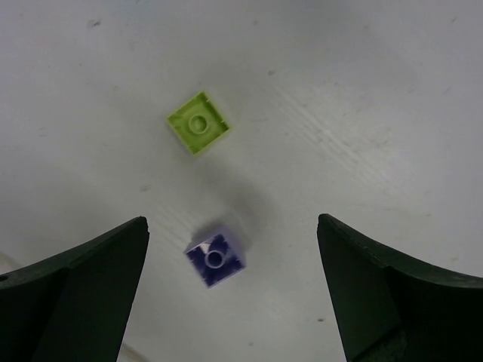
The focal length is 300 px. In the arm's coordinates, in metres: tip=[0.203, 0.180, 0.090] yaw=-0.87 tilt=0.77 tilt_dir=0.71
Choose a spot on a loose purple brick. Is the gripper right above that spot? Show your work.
Loose purple brick: at (216, 259)
Going straight down, the gripper lands at: (237, 199)
Error right in the picture ≈ -0.015 m
Error up in the picture ≈ -0.040 m
Picture right, in the arm's axes = (cos(yaw), sin(yaw)) = (cos(-0.87), sin(-0.87)) = (0.645, -0.764)
Picture up, in the arm's axes = (-sin(yaw), cos(yaw)) = (0.764, 0.645)
Move = error right · picture right + error up · picture up = -0.015 · (0.645, -0.764) + (-0.040) · (0.764, 0.645) = (-0.040, -0.014) m
Target = tip + move = (0.203, 0.180) + (-0.040, -0.014) = (0.163, 0.166) m
Length of the move = √((-0.040)² + (-0.014)²) = 0.042 m
Lined up (within 0.02 m)? 0.042 ≥ 0.02, so no
